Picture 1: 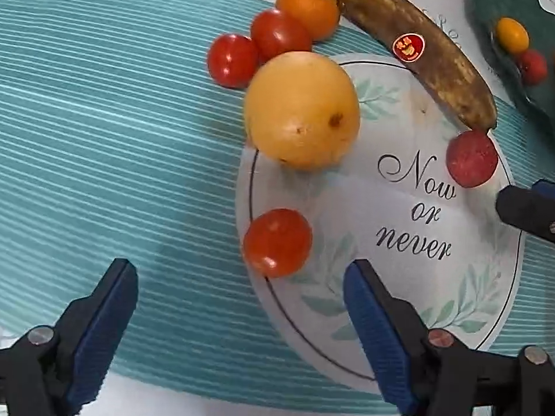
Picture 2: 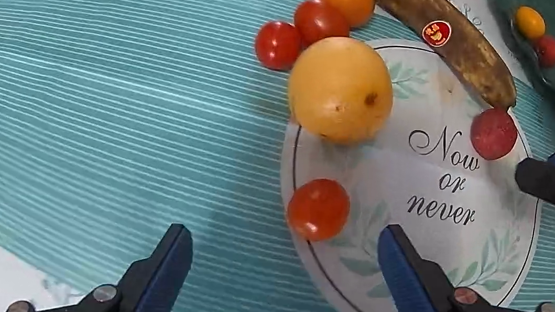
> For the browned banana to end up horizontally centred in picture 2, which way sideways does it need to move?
Left
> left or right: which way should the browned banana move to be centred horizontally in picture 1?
Left
